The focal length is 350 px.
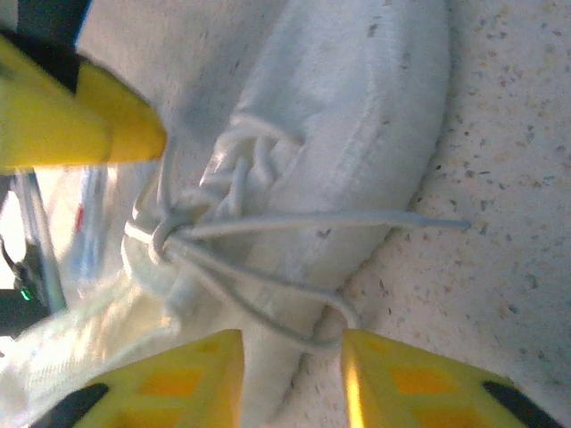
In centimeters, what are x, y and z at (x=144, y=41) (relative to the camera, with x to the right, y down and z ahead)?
(-14.2, -17.5, 34.4)

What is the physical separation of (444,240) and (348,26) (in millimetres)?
94

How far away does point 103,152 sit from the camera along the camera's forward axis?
0.138 m

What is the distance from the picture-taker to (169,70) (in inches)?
11.70

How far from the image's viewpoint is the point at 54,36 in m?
0.536

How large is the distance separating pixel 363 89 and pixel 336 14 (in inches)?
1.80

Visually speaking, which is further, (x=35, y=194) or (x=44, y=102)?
(x=35, y=194)

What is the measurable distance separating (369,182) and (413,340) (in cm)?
6.2

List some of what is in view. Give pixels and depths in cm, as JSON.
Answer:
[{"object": "shoe", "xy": [357, 116], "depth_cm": 12.7}]

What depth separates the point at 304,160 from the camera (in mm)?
135

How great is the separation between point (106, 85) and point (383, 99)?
144 millimetres

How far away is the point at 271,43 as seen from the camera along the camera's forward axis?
0.158 metres

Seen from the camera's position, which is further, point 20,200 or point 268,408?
point 20,200

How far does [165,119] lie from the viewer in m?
0.287

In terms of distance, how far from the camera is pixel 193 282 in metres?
0.126

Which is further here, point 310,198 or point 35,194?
point 35,194

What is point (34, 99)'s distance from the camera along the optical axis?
0.121m

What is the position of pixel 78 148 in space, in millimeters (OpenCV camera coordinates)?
(-80, -26, 132)
